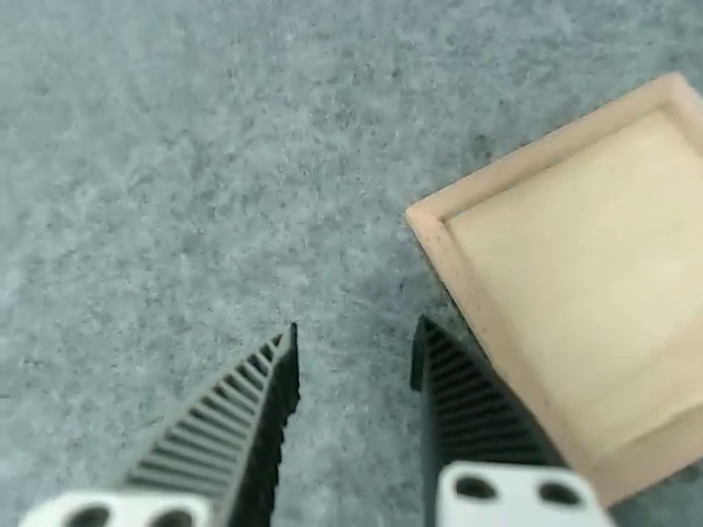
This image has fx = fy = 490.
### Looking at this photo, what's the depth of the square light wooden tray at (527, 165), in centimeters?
approx. 19.3 cm

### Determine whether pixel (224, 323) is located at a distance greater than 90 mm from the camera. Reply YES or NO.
YES

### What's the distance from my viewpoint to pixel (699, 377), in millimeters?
approx. 169 mm

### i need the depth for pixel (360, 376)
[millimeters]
approx. 184 mm

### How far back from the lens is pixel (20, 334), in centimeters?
approx. 20.4 cm

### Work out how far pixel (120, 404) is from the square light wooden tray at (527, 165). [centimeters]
approx. 18.2 cm

